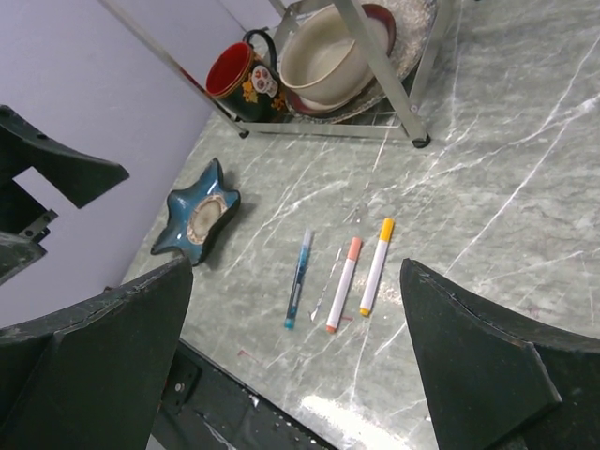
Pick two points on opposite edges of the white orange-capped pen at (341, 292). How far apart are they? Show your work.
Actual size ≈ 12.3 cm
Edge pixels: (329, 332), (358, 238)
Apparent size = √((358 − 329)² + (332 − 238)²) = 98 px
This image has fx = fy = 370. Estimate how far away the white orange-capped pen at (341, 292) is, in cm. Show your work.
Depth = focal length × actual size ÷ apparent size = 370 × 12.3 ÷ 98 = 46.4 cm
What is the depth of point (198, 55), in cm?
87.6
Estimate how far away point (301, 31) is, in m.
0.58
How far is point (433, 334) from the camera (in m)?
0.11
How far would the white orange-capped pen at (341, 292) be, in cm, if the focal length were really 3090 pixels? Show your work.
Depth = focal length × actual size ÷ apparent size = 3090 × 12.3 ÷ 98 = 387.8 cm
